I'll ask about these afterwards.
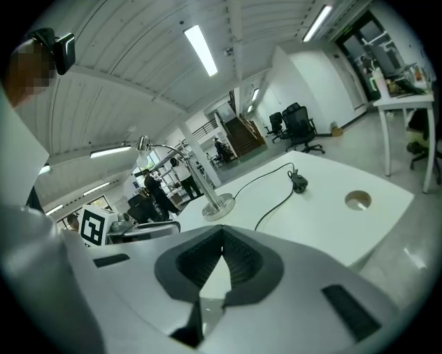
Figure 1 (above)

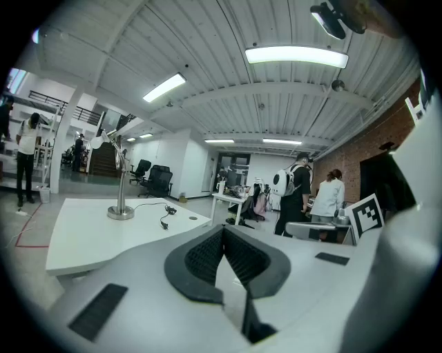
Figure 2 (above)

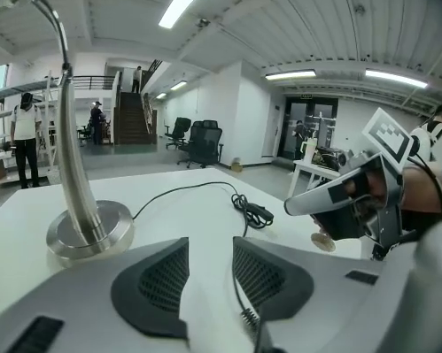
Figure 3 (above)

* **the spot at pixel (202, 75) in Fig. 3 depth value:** 3.77 metres
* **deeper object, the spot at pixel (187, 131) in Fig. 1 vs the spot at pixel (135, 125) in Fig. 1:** The spot at pixel (187, 131) in Fig. 1
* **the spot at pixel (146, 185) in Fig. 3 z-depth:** 0.37 metres
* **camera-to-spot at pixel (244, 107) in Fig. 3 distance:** 3.21 metres
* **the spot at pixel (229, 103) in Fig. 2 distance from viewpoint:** 2.23 metres
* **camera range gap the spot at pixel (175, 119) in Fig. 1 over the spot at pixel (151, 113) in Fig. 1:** 1.02 metres
